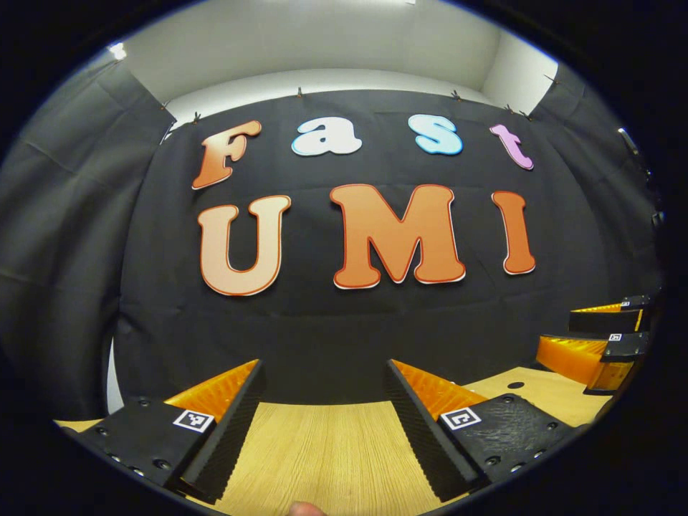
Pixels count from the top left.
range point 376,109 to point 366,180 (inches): 15.3
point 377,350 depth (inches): 21.6
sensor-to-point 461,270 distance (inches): 22.3
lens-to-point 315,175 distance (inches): 24.7
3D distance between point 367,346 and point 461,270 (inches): 13.4
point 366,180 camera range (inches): 24.5
